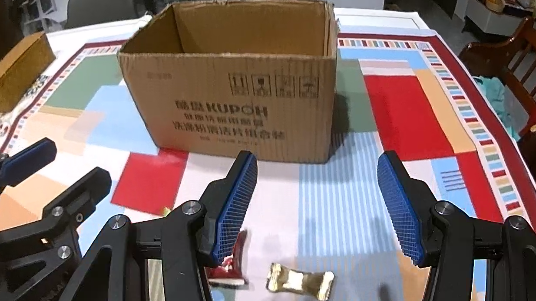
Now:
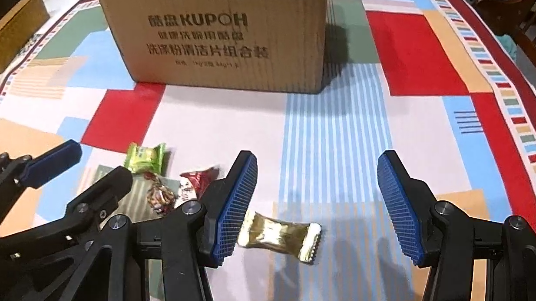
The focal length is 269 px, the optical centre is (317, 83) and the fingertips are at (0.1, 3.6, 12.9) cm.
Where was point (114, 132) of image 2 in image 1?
[142, 194]
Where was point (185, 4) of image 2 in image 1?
[211, 95]
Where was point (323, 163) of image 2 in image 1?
[332, 223]
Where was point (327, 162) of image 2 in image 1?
[335, 222]
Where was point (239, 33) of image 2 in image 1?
[260, 121]
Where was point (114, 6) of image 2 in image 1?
[139, 86]
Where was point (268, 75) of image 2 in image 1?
[284, 151]
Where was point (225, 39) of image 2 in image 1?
[247, 124]
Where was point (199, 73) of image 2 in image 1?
[221, 146]
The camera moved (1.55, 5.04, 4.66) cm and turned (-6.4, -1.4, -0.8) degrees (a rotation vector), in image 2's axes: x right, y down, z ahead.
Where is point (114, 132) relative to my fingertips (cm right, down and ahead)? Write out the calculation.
Same point in image 1: (142, 194)
Lens distortion: too large to triangulate
Depth by eye ≈ 22.6 cm
Right of the camera ≈ -22.0 cm
Down from the camera ≈ 5.2 cm
Offset = (right, down, depth) - fingertips = (-22.0, 5.2, 22.6) - (0.1, 3.6, 12.9) = (-22.1, 1.6, 9.7) cm
Is that point where the fingertips would close? no
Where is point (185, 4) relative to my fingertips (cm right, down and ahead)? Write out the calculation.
Same point in image 1: (211, 95)
Lens distortion: too large to triangulate
Depth by eye ≈ 20.1 cm
Right of the camera ≈ -11.2 cm
Down from the camera ≈ -6.7 cm
Offset = (right, down, depth) - fingertips = (-11.2, -6.7, 20.1) - (0.1, 3.6, 12.9) = (-11.3, -10.3, 7.2) cm
Is that point where the fingertips would close? no
